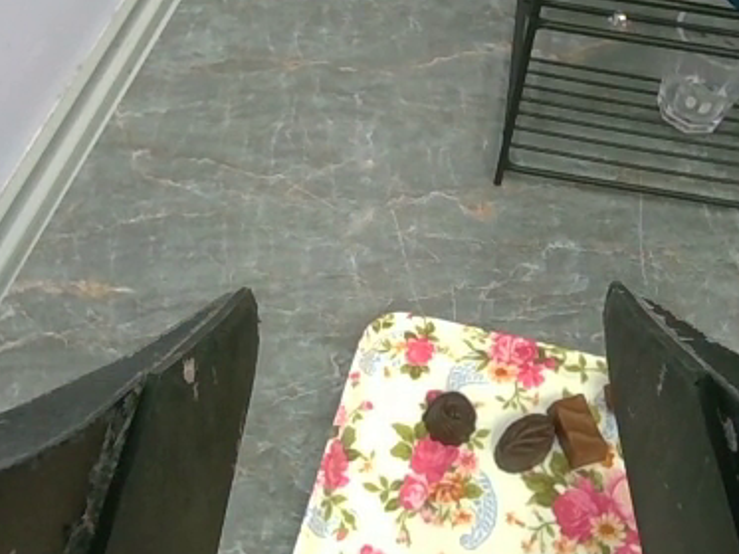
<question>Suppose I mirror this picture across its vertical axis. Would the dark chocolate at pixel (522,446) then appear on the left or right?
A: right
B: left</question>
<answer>B</answer>
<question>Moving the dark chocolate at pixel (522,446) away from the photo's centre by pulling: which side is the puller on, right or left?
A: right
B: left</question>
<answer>A</answer>
